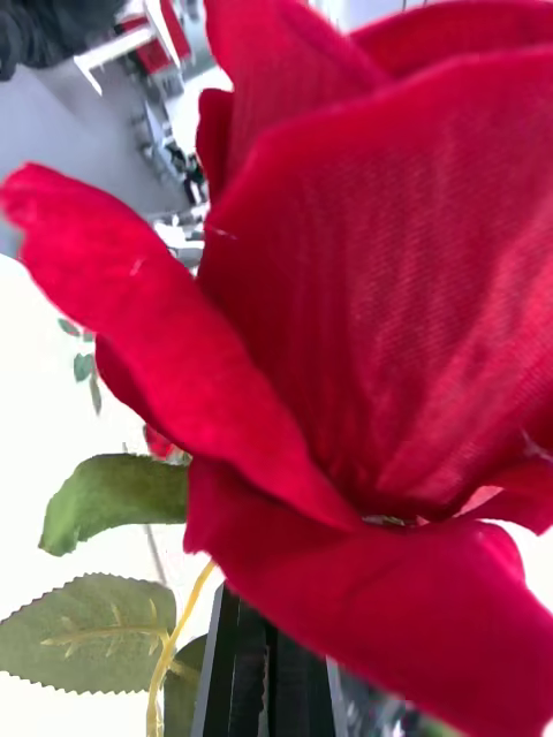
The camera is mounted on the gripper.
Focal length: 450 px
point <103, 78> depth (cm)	437.3
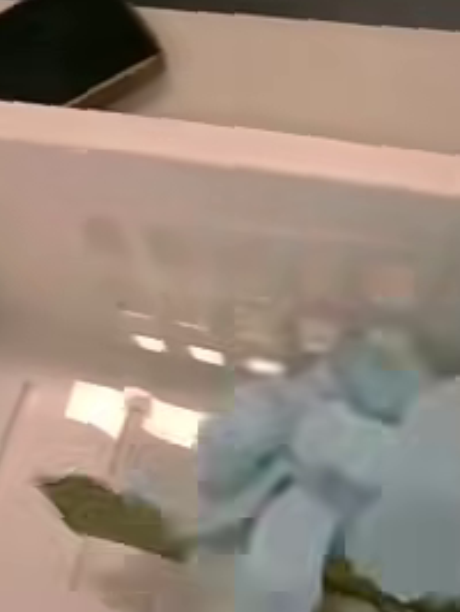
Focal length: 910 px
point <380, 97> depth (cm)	42.3
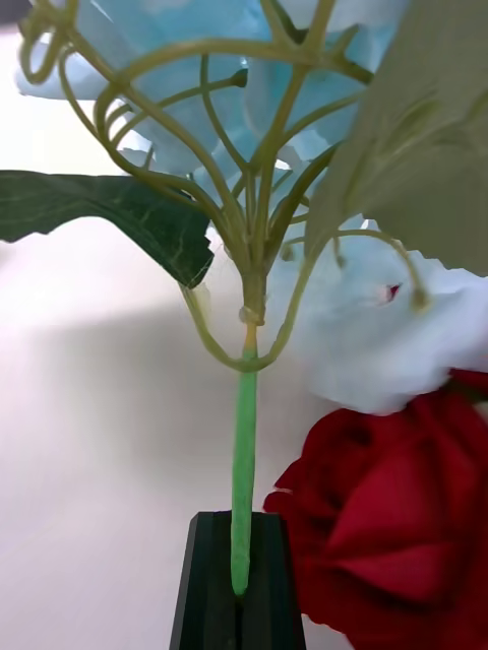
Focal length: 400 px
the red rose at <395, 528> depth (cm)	10.4
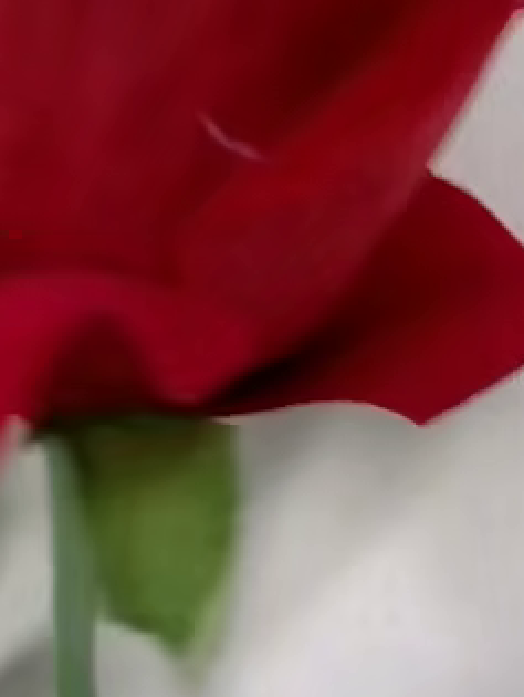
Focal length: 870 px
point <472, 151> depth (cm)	10.9
